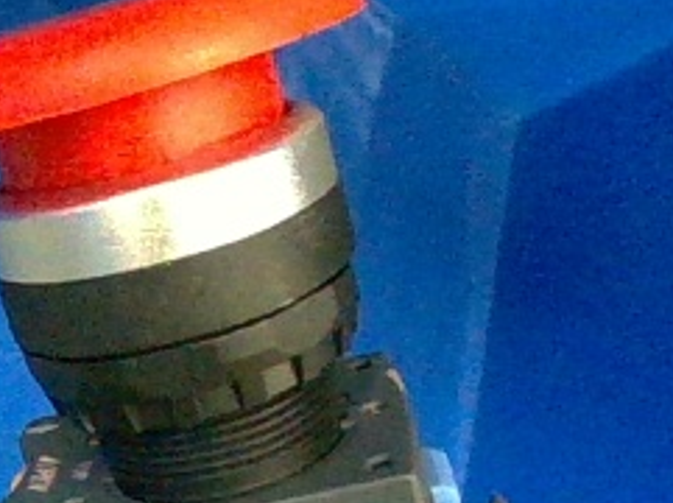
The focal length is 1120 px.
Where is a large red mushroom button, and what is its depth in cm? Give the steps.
Position in the image: (127, 79)
Edges: (104, 4), (154, 181)
Size in pixels = √((154 - 104)² + (181 - 4)²) = 184 px
Physical size ≈ 1.3 cm
Distance from the camera = focal length · physical size / size in pixels = 1120 · 1.3 / 184 = 7.9 cm
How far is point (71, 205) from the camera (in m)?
0.08
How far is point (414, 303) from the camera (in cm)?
52.0
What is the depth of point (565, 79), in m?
0.57
